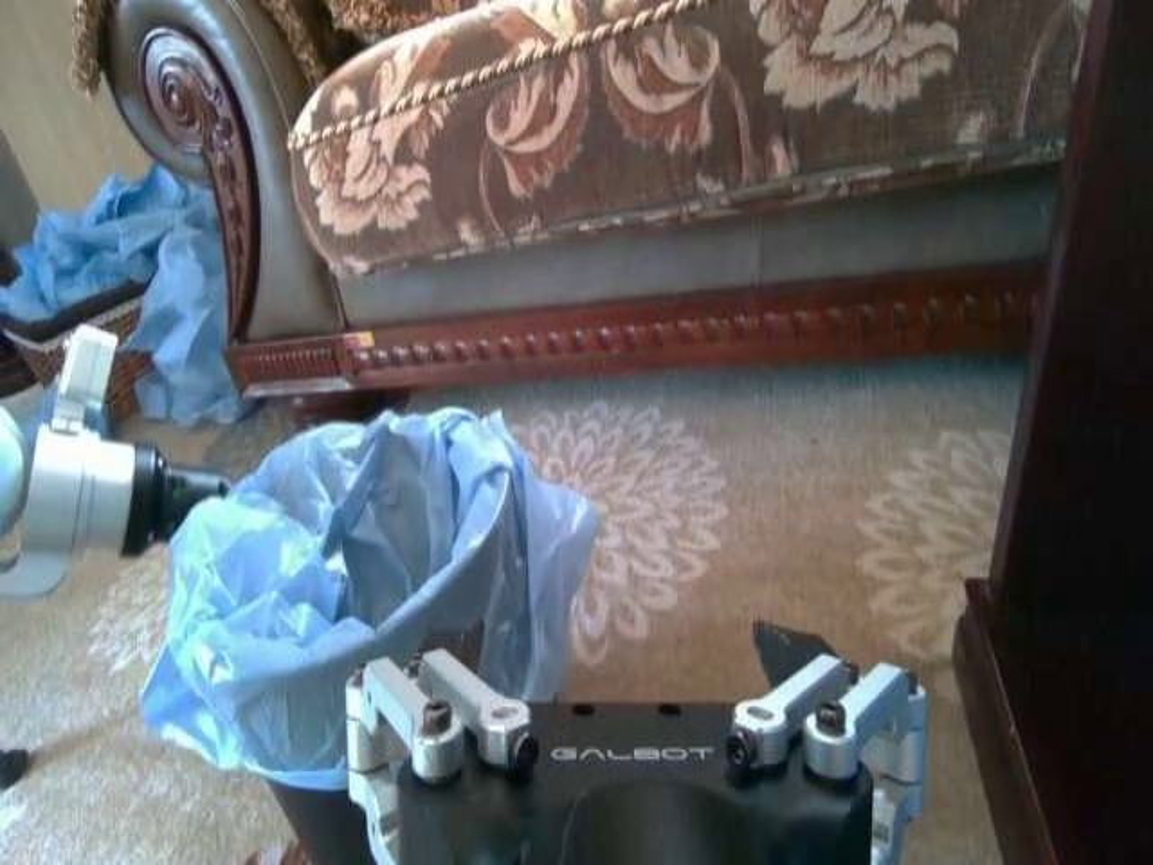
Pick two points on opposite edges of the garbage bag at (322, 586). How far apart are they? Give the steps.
Real size ≈ 26.6 cm
Opposite edges: (172, 558), (567, 633)
Size in the image = √((567 − 172)² + (633 − 558)²) = 402 px
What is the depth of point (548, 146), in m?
0.709
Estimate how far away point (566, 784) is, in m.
0.120
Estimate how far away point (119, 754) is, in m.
0.672
